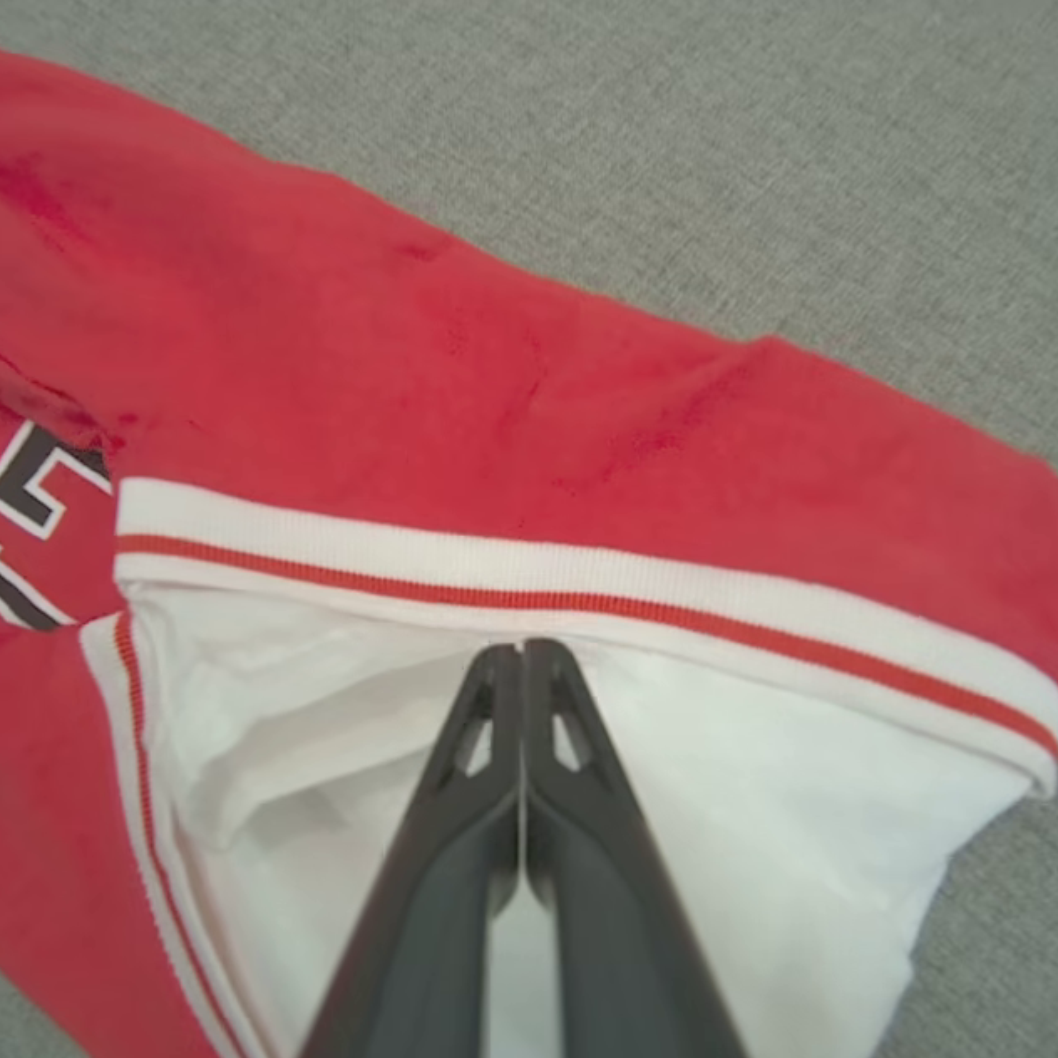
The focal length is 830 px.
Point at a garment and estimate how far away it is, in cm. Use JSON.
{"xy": [159, 613], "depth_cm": 13.8}
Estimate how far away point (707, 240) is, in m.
0.178
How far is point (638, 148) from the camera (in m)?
0.185
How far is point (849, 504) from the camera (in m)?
0.140
